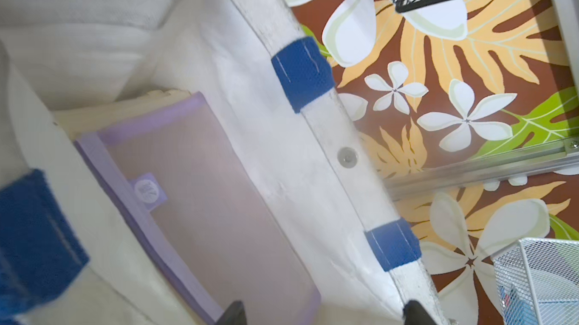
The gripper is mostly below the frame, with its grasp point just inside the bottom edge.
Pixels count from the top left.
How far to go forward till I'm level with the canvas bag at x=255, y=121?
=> Roughly 15.1 centimeters ahead of the tips.
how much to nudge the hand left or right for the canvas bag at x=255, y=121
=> Roughly 5.7 centimeters left.
